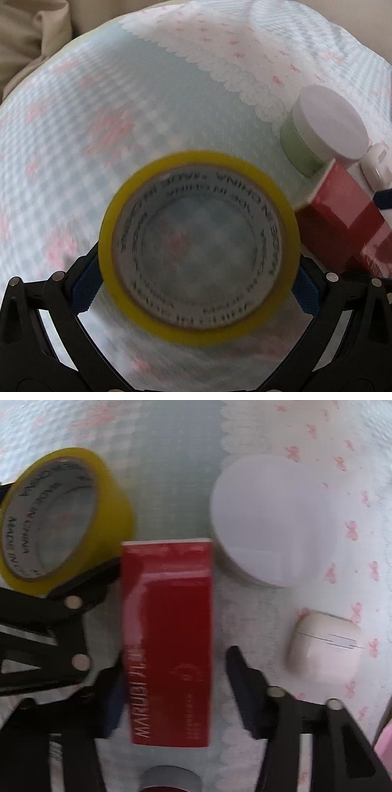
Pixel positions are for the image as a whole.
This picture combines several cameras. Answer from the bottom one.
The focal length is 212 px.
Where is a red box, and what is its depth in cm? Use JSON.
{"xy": [168, 638], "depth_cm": 8.7}
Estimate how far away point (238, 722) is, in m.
0.118
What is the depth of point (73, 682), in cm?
7.6
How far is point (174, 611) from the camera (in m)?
0.087
